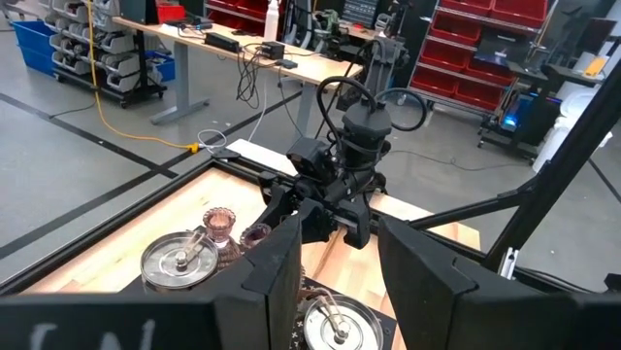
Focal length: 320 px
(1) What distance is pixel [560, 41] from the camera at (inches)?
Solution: 168.6 inches
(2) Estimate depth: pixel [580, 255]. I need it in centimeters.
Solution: 241.1 centimeters
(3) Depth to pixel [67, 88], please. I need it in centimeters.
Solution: 324.8 centimeters
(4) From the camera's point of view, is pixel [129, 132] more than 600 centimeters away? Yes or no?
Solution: no
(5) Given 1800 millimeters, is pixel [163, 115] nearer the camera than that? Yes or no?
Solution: no
